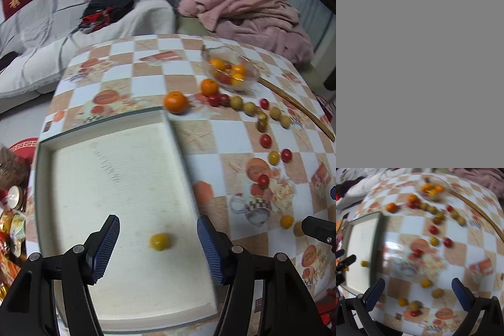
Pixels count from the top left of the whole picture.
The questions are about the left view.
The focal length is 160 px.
As seen in the photo, which lies farther from the camera: the surface at (155,60) or the white tray @ (110,165)?
Answer: the surface at (155,60)
As seen in the photo, which lies farther from the camera: the surface at (220,188) or the surface at (140,68)?
Answer: the surface at (140,68)
As seen in the photo, which lies farther from the camera: the surface at (119,44) or the surface at (166,155)?
Answer: the surface at (119,44)
